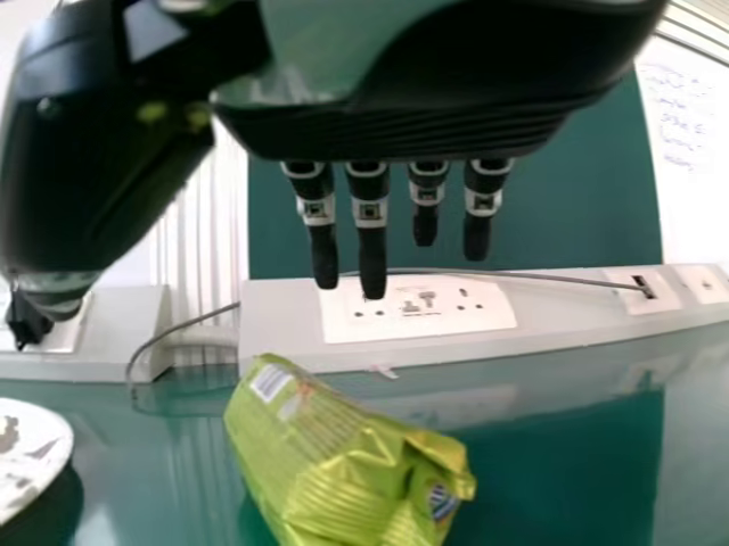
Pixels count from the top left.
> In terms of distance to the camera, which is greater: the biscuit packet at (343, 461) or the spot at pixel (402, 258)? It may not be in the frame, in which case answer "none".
spot at pixel (402, 258)
